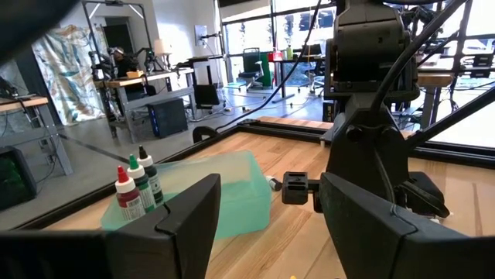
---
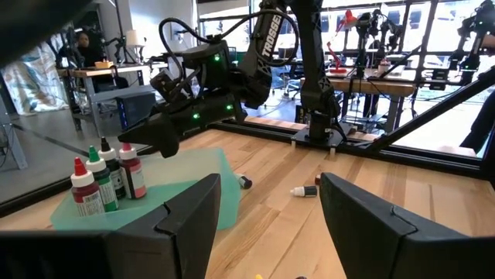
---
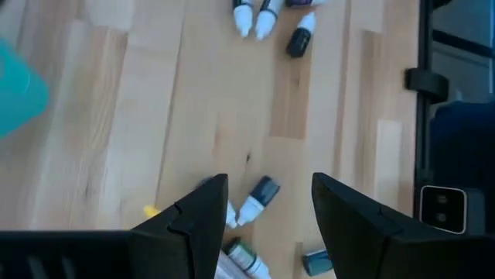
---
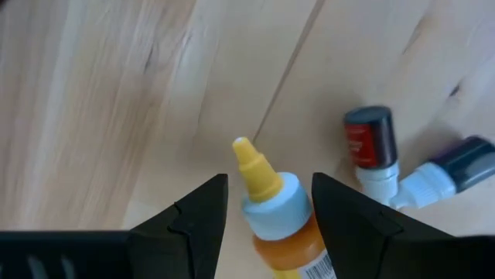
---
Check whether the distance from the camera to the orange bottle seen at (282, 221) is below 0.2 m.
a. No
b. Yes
b
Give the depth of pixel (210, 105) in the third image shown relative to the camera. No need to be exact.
0.2 m.
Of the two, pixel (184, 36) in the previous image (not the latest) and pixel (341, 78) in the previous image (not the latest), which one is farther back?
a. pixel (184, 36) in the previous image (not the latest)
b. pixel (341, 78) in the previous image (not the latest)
b
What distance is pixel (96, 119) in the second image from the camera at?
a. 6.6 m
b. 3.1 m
b
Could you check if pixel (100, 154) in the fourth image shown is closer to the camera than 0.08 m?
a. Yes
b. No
b
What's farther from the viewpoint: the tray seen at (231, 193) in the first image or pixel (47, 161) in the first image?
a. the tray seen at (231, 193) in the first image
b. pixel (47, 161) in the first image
b
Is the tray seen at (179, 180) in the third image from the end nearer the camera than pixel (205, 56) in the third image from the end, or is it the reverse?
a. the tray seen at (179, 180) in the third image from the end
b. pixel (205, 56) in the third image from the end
b
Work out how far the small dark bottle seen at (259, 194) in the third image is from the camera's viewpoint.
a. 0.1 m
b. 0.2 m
b
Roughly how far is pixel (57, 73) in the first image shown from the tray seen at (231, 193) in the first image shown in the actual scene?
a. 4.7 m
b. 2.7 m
a
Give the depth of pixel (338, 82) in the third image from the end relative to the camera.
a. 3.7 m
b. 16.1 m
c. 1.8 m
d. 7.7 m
c
